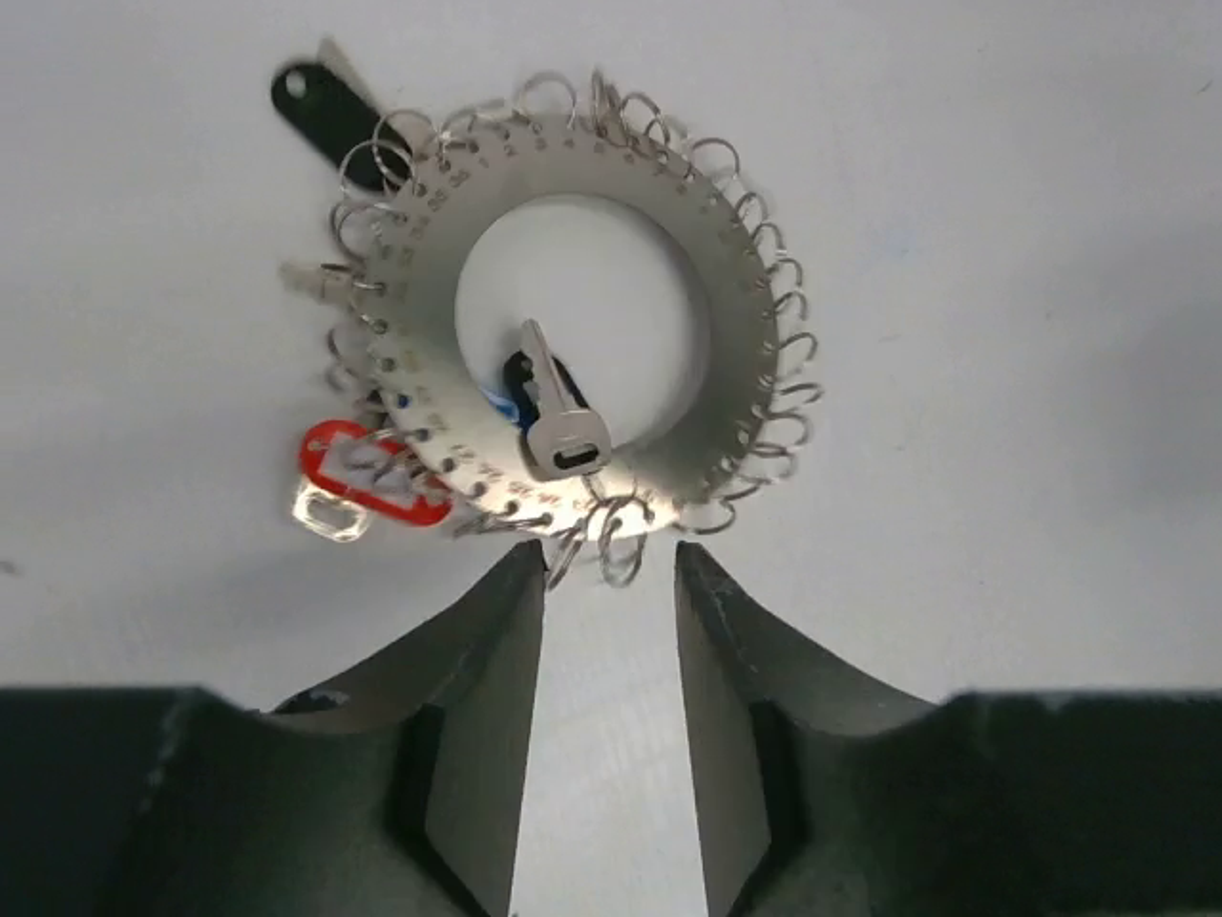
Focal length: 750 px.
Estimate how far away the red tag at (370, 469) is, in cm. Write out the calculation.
True span ≈ 4.8 cm
Edge pixels: (302, 439), (452, 507)
Apparent span = √((452 - 302)² + (507 - 439)²) = 165 px
Depth = focal length · true span / apparent span = 750 · 4.8 / 165 = 21.8 cm
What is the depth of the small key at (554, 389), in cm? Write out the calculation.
True span ≈ 5.1 cm
Edge pixels: (539, 327), (576, 475)
Apparent span = √((576 - 539)² + (475 - 327)²) = 153 px
Depth = focal length · true span / apparent span = 750 · 5.1 / 153 = 25.0 cm
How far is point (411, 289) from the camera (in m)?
0.234
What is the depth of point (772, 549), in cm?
27.0
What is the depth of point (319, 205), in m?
0.228
